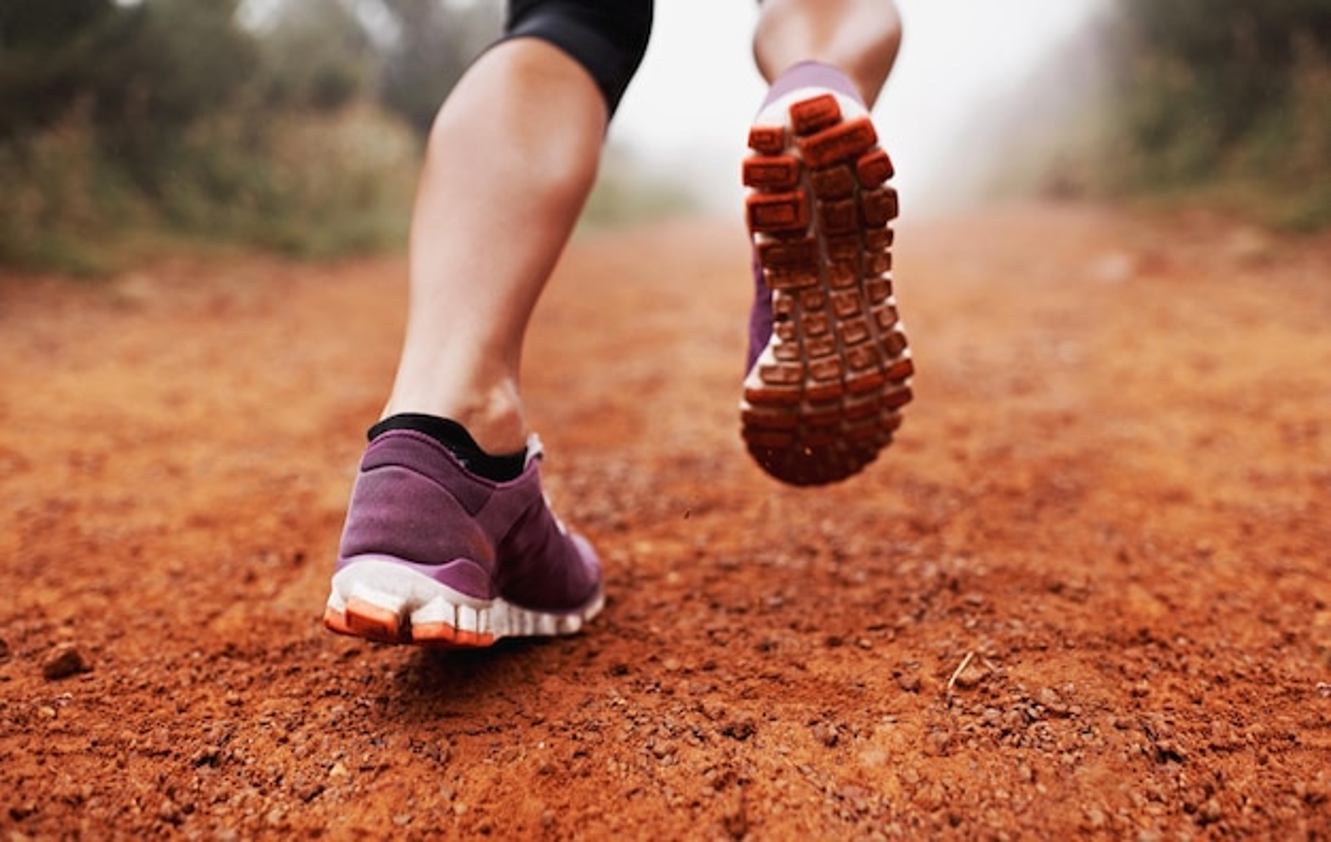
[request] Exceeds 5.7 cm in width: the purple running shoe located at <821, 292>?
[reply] yep
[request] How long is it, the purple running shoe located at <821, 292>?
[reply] about 25.0 cm
